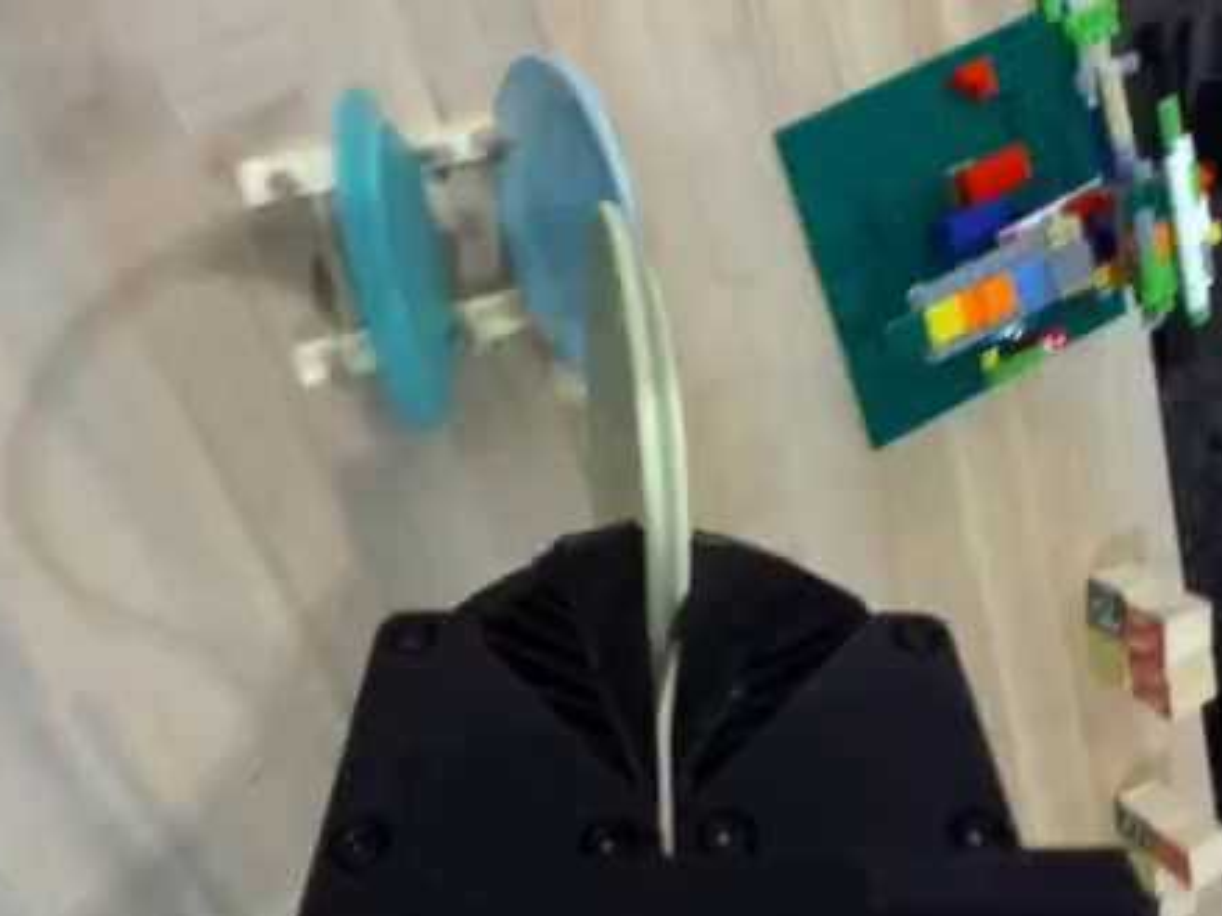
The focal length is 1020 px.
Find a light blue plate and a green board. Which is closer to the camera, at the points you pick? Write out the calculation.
Light blue plate: pixel (566, 176), depth ≈ 33.8 cm
Green board: pixel (875, 151), depth ≈ 46.0 cm
Depths: 33.8 < 46.0
Closer: light blue plate
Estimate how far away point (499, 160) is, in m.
0.384
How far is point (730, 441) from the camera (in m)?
0.478
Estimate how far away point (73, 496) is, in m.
0.389
